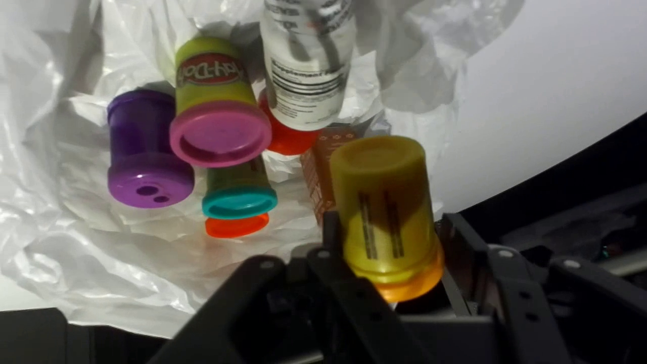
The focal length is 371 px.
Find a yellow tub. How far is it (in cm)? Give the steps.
Pixel: (383, 212)
Edge pixels: (371, 137), (402, 301)
Span in pixels = √((402 − 371)² + (301 − 137)²) = 167 px
True span ≈ 6.7 cm
Depth = focal length × true span / span in pixels = 371 × 6.7 / 167 = 14.9 cm
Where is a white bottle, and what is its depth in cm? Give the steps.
Pixel: (308, 66)
Edge pixels: (265, 65), (350, 65)
Span in pixels = 350 − 265 = 85 px
True span ≈ 4.3 cm
Depth = focal length × true span / span in pixels = 371 × 4.3 / 85 = 18.8 cm
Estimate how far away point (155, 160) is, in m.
0.200
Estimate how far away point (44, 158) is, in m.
0.150
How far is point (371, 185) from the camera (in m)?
0.138
